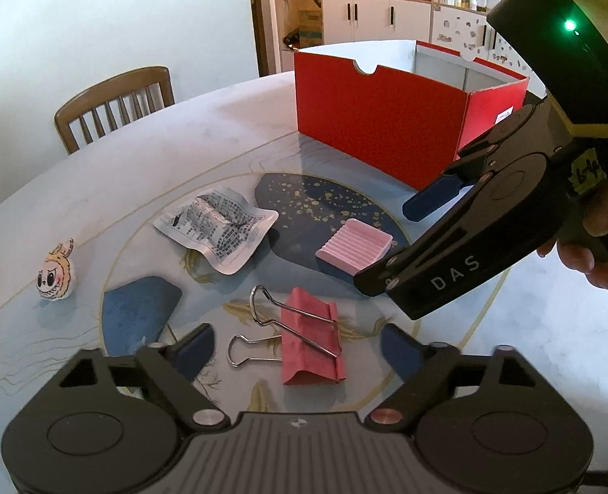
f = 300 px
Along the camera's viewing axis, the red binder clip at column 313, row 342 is 6in out.
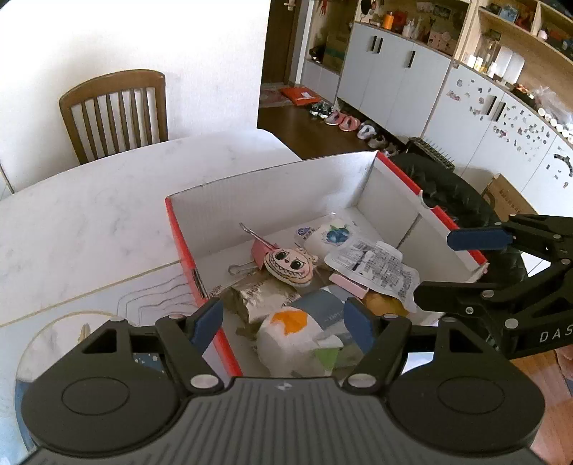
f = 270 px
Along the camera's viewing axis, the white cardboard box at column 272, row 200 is 12in out.
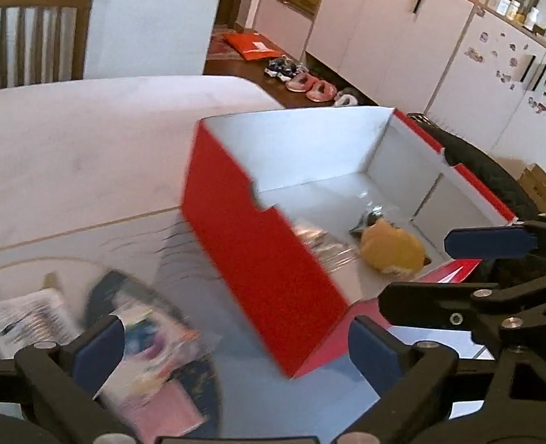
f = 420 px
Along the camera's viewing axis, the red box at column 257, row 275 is 13in out.
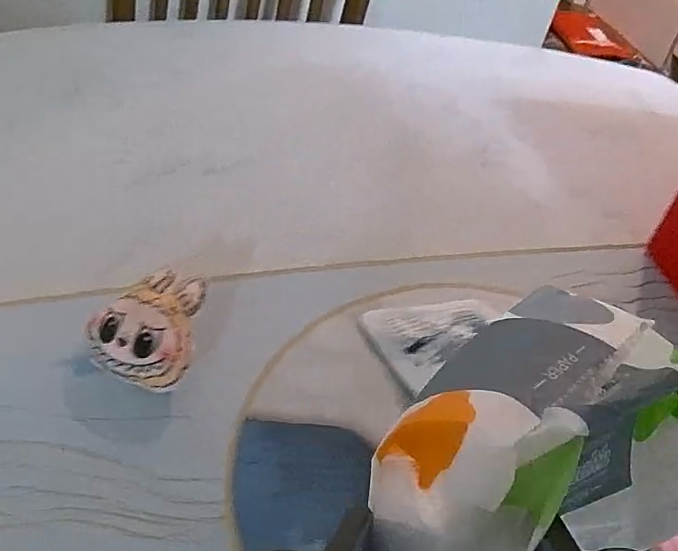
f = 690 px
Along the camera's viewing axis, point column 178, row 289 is 12in out.
